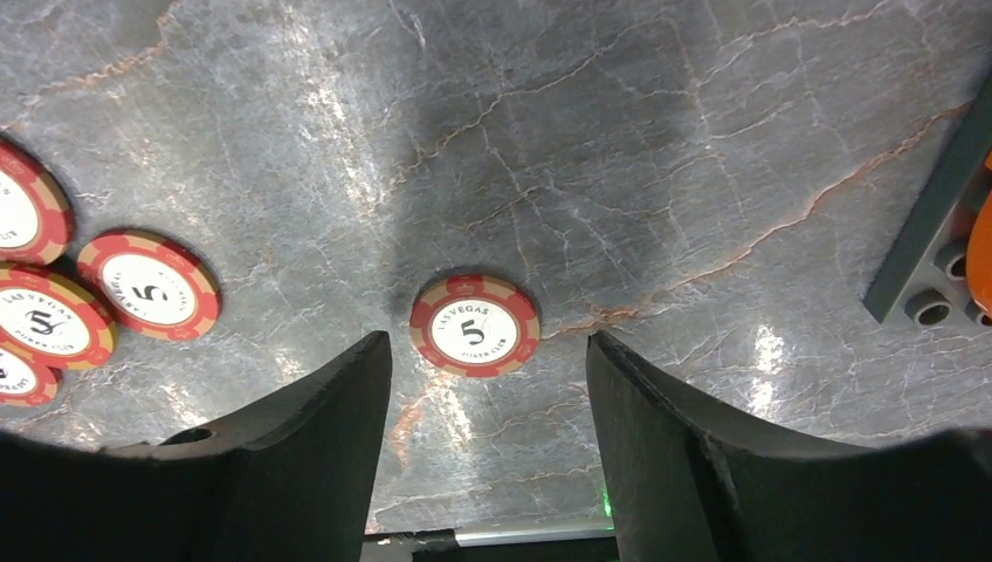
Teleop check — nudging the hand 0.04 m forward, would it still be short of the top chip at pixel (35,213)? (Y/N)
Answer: N
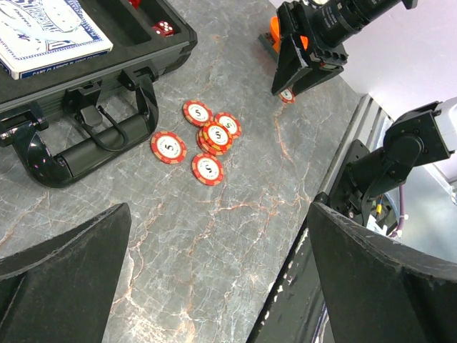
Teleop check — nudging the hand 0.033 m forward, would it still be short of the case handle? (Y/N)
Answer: Y
